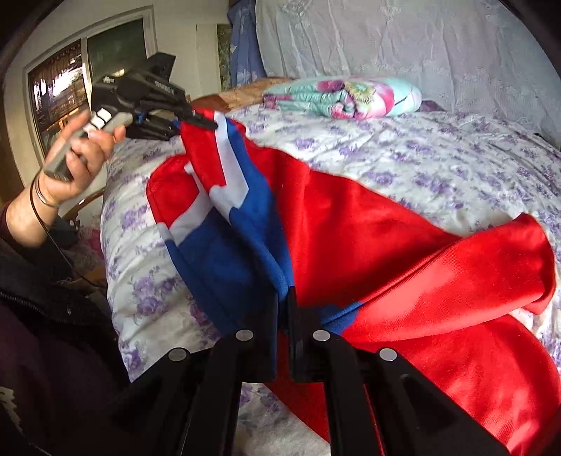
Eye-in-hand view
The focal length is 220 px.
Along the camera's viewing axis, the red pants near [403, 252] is 149 millimeters out.
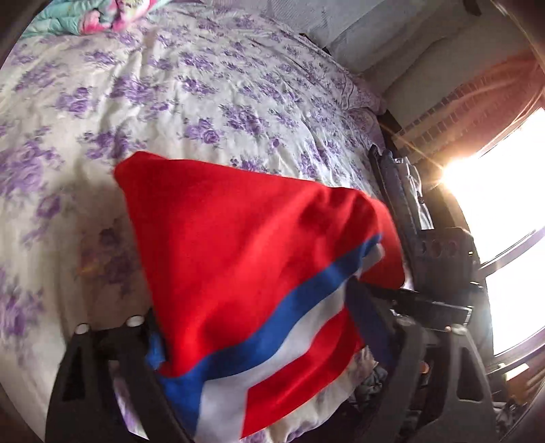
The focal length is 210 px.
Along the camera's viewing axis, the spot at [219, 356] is 82 millimeters out.
